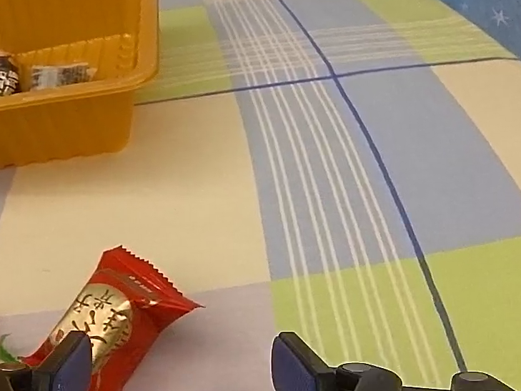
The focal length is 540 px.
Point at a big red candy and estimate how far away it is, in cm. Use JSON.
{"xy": [111, 329], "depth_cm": 19.3}
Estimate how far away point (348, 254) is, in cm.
24.4
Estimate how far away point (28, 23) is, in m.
0.434
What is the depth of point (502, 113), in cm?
30.7
